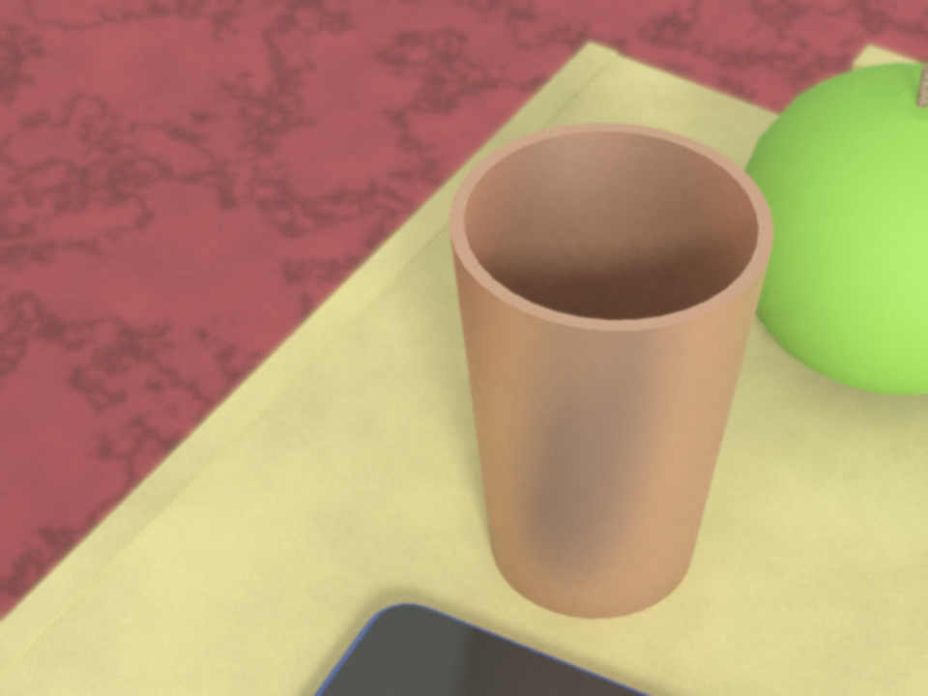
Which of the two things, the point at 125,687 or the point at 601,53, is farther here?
the point at 601,53

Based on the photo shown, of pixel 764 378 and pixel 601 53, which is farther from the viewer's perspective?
pixel 601 53

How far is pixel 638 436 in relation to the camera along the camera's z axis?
52.3 cm

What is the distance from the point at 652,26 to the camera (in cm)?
262.5

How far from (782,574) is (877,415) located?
5.8 cm

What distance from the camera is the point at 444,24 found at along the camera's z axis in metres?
2.625

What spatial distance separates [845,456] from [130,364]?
168.7 centimetres

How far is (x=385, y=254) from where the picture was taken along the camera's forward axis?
0.659 metres

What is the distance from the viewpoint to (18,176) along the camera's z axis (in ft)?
8.008

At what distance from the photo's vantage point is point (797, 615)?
0.571 metres

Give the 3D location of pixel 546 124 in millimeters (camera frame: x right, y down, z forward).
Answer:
(22, -60, 699)

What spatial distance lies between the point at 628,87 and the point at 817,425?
0.452ft

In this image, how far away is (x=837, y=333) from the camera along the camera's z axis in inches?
23.09

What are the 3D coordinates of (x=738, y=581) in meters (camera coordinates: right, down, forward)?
(0.061, 0.052, 0.578)

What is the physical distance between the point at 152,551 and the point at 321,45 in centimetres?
204.4

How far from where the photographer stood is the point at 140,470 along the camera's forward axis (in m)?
2.157

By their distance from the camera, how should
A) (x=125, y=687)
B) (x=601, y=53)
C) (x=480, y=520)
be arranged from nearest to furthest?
(x=125, y=687) → (x=480, y=520) → (x=601, y=53)

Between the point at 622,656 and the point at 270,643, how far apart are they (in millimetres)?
76

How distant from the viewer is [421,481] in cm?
60.0

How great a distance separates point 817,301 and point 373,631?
12.5cm

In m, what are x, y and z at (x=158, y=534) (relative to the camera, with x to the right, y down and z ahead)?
(-0.069, 0.042, 0.587)

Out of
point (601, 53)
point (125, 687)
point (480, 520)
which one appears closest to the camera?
point (125, 687)
